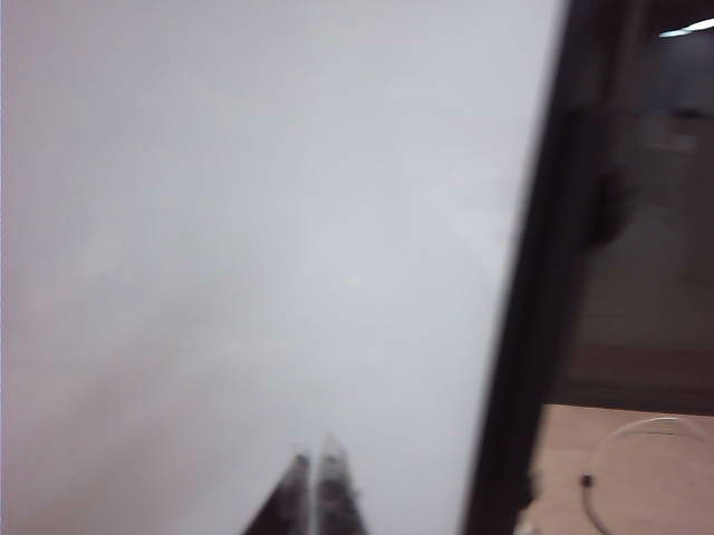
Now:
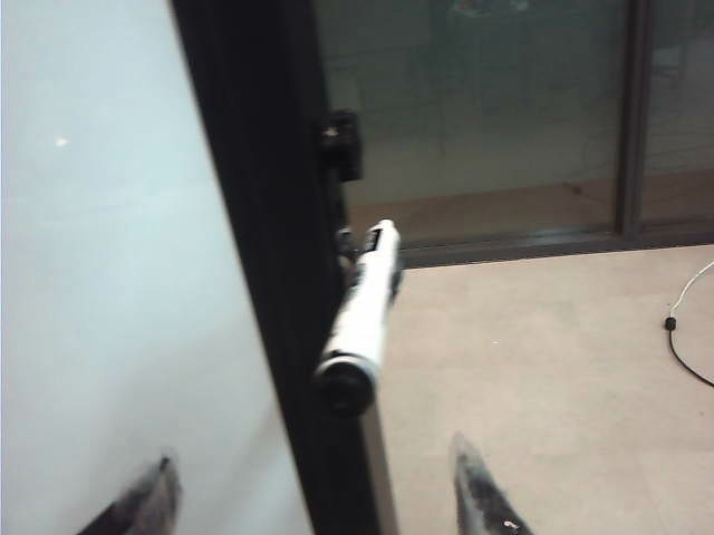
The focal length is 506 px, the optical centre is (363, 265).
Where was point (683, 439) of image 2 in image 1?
out of view
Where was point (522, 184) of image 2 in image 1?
hidden
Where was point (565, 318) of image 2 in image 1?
hidden
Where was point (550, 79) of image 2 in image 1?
hidden
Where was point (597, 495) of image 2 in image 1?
out of view
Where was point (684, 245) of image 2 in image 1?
[600, 407]
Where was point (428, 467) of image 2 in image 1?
out of view
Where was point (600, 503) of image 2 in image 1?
out of view
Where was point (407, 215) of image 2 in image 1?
hidden
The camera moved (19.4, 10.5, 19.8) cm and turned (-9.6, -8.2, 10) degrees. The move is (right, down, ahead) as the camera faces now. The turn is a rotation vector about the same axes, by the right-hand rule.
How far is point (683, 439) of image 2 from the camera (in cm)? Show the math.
In image 1: out of view, so can't triangulate
Depth ≈ 103.5 cm
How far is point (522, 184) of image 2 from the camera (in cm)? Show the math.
In image 1: hidden, so can't triangulate
Depth ≈ 173.6 cm
